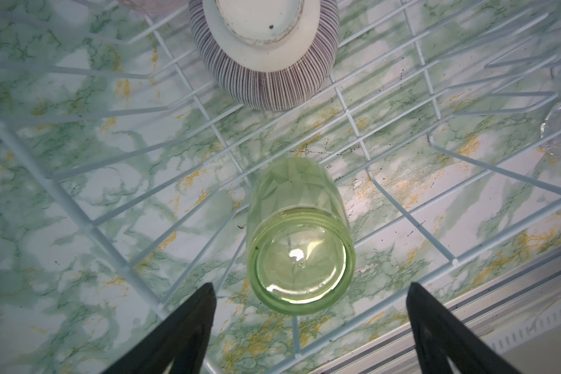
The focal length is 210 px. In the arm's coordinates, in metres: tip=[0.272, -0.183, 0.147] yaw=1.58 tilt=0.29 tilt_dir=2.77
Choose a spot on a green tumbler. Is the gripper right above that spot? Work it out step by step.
Green tumbler: at (300, 240)
Where the gripper would land: (303, 260)
Gap right in the image: about -0.001 m
Gap up in the image: about 0.012 m
Image right, in the arm's axes = (cos(yaw), sin(yaw)) = (cos(1.58), sin(1.58)) = (-0.009, 1.000)
Image up, in the arm's axes = (-sin(yaw), cos(yaw)) = (-1.000, -0.009)
Move = gap right * image right + gap up * image up = -0.001 * (-0.009, 1.000) + 0.012 * (-1.000, -0.009) = (-0.012, -0.001) m
New position = tip + move = (0.272, -0.183) + (-0.012, -0.001) = (0.260, -0.184) m
Length of the move = sqrt((-0.012)^2 + (-0.001)^2) = 0.012 m
Lined up (within 0.02 m)? 0.012 < 0.02, so yes
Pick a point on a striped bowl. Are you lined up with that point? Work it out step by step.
Striped bowl: at (277, 90)
Where the gripper would land: (303, 260)
Gap right in the image: about -0.013 m
Gap up in the image: about 0.093 m
Image right, in the arm's axes = (cos(yaw), sin(yaw)) = (cos(1.58), sin(1.58)) = (-0.009, 1.000)
Image up, in the arm's axes = (-sin(yaw), cos(yaw)) = (-1.000, -0.009)
Move = gap right * image right + gap up * image up = -0.013 * (-0.009, 1.000) + 0.093 * (-1.000, -0.009) = (-0.093, -0.014) m
New position = tip + move = (0.272, -0.183) + (-0.093, -0.014) = (0.179, -0.197) m
Length of the move = sqrt((-0.093)^2 + (-0.014)^2) = 0.094 m
Lined up (within 0.02 m)? 0.094 >= 0.02, so no
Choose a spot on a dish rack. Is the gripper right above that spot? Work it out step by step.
Dish rack: at (520, 26)
Where the gripper would land: (303, 260)
Gap right in the image: about 0.234 m
Gap up in the image: about 0.165 m
Image right, in the arm's axes = (cos(yaw), sin(yaw)) = (cos(1.58), sin(1.58)) = (-0.009, 1.000)
Image up, in the arm's axes = (-sin(yaw), cos(yaw)) = (-1.000, -0.009)
Move = gap right * image right + gap up * image up = 0.234 * (-0.009, 1.000) + 0.165 * (-1.000, -0.009) = (-0.167, 0.233) m
New position = tip + move = (0.272, -0.183) + (-0.167, 0.233) = (0.105, 0.050) m
Length of the move = sqrt((-0.167)^2 + 0.233^2) = 0.287 m
Lined up (within 0.02 m)? 0.287 >= 0.02, so no
